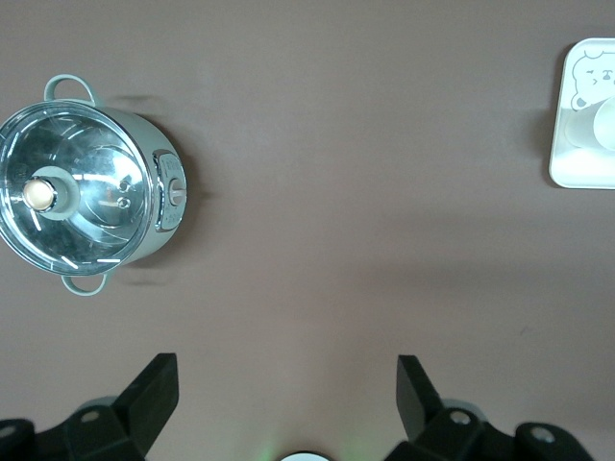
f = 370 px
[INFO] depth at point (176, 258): 65.7 cm
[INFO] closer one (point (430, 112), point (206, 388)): point (430, 112)
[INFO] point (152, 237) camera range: 53.8 cm
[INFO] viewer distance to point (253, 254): 64.8 cm
